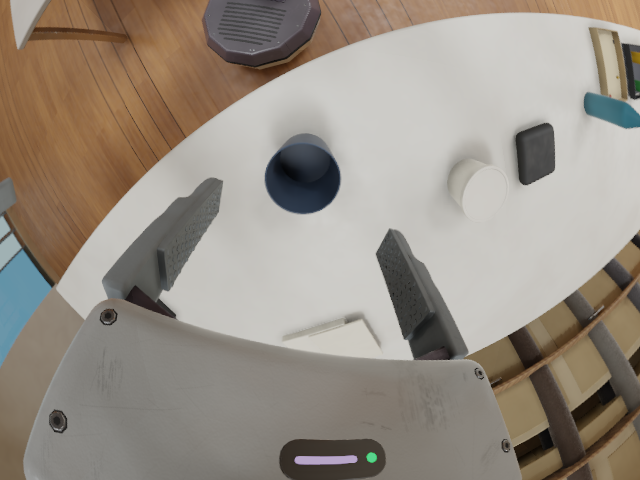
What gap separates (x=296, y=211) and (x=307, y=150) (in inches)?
4.93

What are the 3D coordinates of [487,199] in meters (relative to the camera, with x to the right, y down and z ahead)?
(0.308, -0.075, 0.369)

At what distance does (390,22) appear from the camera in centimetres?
86.8

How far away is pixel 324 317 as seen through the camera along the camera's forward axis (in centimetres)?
64.0

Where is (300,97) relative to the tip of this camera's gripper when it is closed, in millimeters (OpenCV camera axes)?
(-23, -220, 202)

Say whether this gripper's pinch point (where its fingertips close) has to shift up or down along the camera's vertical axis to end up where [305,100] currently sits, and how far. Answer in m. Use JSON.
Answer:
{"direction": "up", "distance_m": 0.215}

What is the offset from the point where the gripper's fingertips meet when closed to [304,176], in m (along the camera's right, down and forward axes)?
(-0.018, -0.099, 0.270)

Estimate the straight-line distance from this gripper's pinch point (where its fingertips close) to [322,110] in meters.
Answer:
0.295

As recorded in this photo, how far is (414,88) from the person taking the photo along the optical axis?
33.7cm

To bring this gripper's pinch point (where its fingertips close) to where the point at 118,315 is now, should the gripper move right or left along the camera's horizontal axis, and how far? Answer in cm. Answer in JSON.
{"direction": "left", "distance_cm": 3.2}

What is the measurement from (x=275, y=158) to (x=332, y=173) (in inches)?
3.57

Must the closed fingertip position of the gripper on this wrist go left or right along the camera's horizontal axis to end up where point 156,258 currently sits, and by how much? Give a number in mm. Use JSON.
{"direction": "left", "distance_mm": 49}

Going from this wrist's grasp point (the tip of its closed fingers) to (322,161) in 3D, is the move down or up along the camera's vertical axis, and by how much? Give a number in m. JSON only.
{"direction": "up", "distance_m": 0.122}

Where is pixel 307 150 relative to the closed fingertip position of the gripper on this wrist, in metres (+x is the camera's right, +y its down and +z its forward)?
(-0.012, -0.139, 0.245)

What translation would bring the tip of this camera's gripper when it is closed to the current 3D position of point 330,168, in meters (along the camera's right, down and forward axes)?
(0.026, -0.106, 0.244)

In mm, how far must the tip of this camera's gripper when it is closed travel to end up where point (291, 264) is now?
398

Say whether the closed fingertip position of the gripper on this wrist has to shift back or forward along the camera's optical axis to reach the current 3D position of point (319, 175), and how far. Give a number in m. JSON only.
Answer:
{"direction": "forward", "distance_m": 0.270}

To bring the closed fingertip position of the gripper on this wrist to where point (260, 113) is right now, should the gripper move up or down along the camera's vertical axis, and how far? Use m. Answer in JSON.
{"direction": "up", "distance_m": 0.199}

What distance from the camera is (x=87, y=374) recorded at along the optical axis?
0.91 inches

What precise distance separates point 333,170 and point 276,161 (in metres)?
0.091
